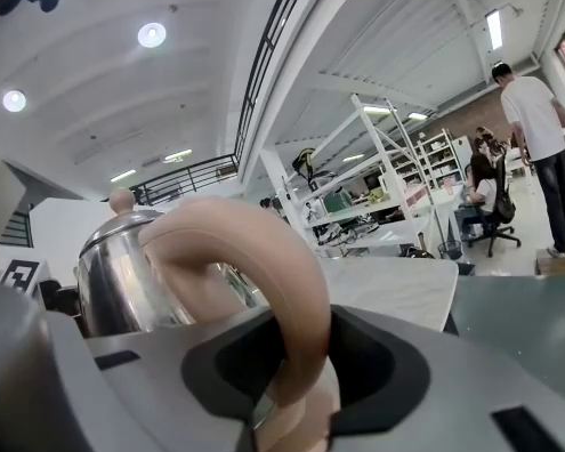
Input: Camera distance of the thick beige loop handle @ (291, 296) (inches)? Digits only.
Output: 3.2
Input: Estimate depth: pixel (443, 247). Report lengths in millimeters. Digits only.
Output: 1279
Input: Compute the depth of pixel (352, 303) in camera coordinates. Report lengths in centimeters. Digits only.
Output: 31.5
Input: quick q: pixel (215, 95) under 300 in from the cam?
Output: Yes
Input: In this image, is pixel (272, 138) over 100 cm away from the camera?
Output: Yes
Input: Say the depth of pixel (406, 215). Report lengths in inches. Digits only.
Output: 47.4
